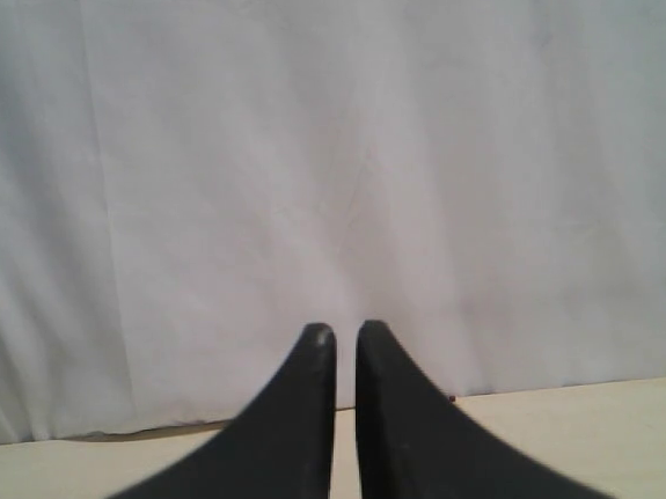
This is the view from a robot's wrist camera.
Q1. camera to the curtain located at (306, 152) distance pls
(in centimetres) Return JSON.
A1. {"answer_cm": 67.5}

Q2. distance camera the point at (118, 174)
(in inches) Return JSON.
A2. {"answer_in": 27.8}

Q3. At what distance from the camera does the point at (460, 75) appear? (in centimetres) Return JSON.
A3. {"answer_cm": 64.2}

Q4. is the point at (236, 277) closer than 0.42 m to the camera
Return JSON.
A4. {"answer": false}

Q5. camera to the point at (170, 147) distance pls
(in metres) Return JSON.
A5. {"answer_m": 0.692}

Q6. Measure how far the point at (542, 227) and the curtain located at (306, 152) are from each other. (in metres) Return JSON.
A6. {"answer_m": 0.290}

